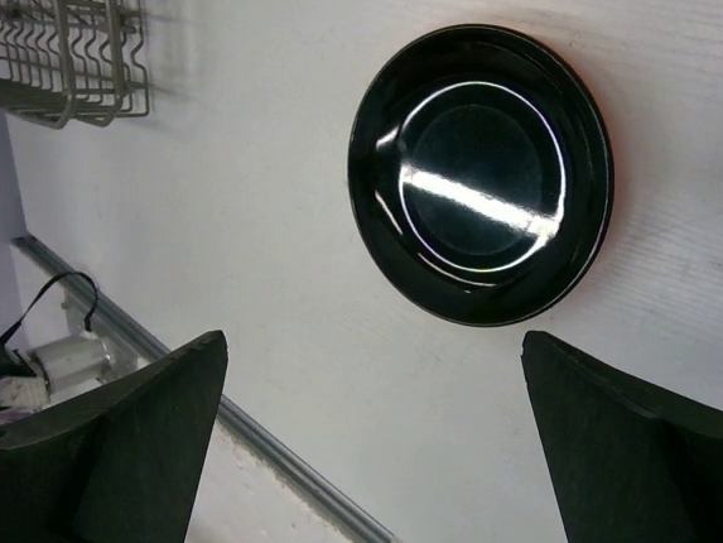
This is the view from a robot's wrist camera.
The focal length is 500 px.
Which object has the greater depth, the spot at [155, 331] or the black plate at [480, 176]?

spot at [155, 331]

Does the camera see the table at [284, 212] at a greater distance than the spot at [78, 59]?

no

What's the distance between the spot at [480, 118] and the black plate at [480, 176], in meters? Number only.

0.029

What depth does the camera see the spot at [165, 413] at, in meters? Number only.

0.108

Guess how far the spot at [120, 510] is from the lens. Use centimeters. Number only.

8.9

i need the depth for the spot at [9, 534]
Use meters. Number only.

0.064

